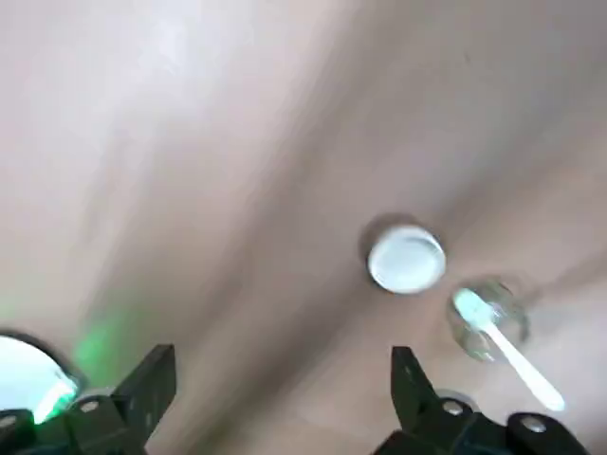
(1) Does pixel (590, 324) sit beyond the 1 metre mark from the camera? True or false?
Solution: false
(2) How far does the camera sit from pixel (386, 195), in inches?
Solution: Roughly 15.9 inches.
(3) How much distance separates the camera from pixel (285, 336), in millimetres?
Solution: Roughly 528 millimetres from the viewpoint.
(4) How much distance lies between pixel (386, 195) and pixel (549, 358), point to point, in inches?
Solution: Just about 14.6 inches.
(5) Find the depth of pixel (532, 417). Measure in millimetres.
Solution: 90 millimetres or so.
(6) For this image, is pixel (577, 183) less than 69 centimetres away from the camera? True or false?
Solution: true
